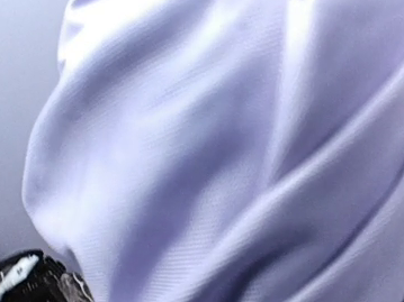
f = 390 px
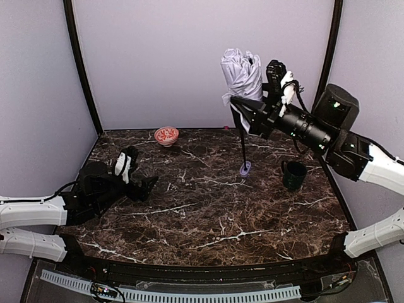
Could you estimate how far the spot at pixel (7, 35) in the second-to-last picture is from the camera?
The scene depth at the spot at pixel (7, 35) in the second-to-last picture is 0.616m.
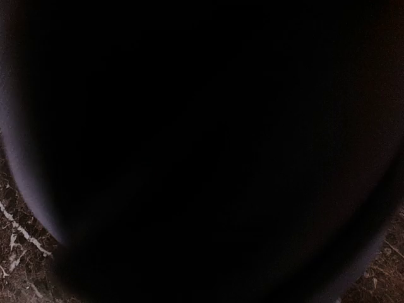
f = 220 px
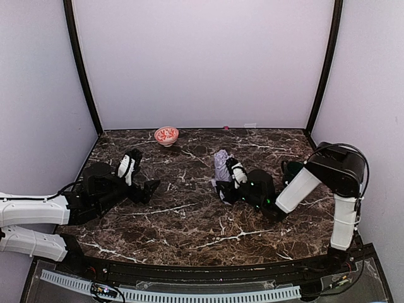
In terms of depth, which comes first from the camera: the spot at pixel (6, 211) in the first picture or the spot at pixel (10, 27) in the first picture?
Of the two, the spot at pixel (6, 211) in the first picture and the spot at pixel (10, 27) in the first picture, the one nearest the camera is the spot at pixel (10, 27) in the first picture.
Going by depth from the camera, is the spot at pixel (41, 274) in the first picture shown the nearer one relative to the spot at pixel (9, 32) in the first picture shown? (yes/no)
Yes
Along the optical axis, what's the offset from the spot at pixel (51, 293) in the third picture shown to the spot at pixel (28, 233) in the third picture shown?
The distance from the camera to the spot at pixel (28, 233) in the third picture shown exceeds that to the spot at pixel (51, 293) in the third picture shown by 0.039m.
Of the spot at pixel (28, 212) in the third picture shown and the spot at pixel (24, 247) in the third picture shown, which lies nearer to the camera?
Looking at the spot at pixel (28, 212) in the third picture shown and the spot at pixel (24, 247) in the third picture shown, what sits nearer the lens is the spot at pixel (24, 247) in the third picture shown.
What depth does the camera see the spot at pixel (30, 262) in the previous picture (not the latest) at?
From the lens, the spot at pixel (30, 262) in the previous picture (not the latest) is about 0.140m away.
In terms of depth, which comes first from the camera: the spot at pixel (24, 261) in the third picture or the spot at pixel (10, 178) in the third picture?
Between the spot at pixel (24, 261) in the third picture and the spot at pixel (10, 178) in the third picture, the one closer to the camera is the spot at pixel (24, 261) in the third picture.
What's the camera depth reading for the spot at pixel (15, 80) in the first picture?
The distance from the camera to the spot at pixel (15, 80) in the first picture is 0.650m.
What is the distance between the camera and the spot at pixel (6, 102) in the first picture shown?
Looking through the camera, the spot at pixel (6, 102) in the first picture shown is about 0.656m away.
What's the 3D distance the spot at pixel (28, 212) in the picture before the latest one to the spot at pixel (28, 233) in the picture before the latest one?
Going straight from the spot at pixel (28, 212) in the picture before the latest one to the spot at pixel (28, 233) in the picture before the latest one covers 0.028m.
